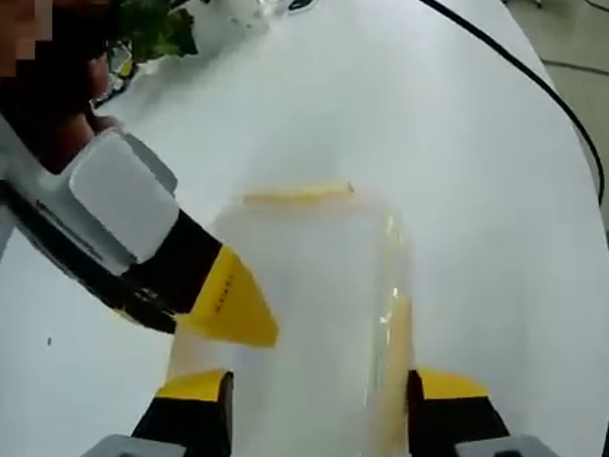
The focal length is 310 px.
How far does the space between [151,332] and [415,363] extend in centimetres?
22.8

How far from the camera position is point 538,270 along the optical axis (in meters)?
0.163

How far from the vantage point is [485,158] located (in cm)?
21.8

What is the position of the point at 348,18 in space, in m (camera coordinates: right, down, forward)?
(0.064, -0.349, 0.419)

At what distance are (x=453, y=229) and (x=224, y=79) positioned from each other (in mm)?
413

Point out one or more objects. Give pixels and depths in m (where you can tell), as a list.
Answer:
- black cable [457,21]
- white table [428,125]: 0.254 m
- clear plastic container [312,359]

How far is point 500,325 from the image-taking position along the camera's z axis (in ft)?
0.521

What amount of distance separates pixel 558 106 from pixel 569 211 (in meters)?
0.132

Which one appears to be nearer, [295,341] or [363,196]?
[295,341]

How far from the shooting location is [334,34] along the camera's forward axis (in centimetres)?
40.2

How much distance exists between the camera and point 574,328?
0.442ft

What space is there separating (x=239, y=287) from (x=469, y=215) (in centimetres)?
18.2

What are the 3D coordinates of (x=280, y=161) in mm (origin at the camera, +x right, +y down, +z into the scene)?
(-24, -65, 294)

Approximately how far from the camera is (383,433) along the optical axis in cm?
15.4

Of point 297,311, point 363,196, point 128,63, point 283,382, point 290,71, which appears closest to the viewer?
point 283,382

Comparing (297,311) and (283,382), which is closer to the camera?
(283,382)

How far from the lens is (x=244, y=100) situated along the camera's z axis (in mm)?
378

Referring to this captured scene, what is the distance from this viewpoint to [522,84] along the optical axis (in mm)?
240
